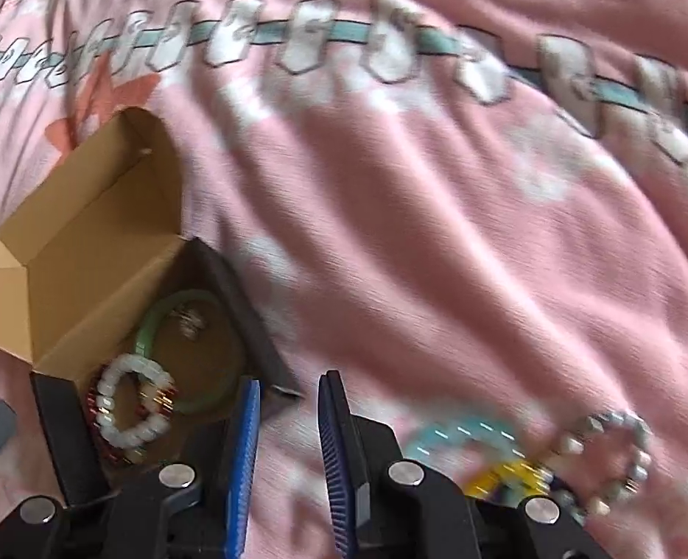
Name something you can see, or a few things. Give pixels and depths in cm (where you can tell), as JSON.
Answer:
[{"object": "white bead bracelet", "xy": [130, 426]}, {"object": "open cardboard box", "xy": [56, 403], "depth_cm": 24.2}, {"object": "pink patterned blanket", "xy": [461, 201], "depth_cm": 22.2}, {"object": "green bangle", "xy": [159, 319]}]

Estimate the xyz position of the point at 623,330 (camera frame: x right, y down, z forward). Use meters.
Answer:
(0.137, 0.024, 0.189)

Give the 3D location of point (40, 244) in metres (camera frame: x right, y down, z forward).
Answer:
(-0.231, -0.026, 0.290)

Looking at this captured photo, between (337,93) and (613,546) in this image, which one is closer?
(613,546)

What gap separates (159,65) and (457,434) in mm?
334

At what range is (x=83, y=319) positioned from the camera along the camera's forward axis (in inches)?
9.48

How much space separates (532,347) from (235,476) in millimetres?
153

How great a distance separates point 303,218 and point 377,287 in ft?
0.192

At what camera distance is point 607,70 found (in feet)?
0.738

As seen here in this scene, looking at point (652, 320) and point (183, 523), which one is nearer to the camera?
point (183, 523)

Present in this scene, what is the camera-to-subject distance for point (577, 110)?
0.228 metres

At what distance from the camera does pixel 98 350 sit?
26.0cm

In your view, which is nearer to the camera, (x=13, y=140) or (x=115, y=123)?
(x=115, y=123)

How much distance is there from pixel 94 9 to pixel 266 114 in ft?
1.057

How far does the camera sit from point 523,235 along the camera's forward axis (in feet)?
0.694

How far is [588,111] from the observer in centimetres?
22.5

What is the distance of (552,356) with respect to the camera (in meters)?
0.188

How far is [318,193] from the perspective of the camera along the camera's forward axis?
0.249 m
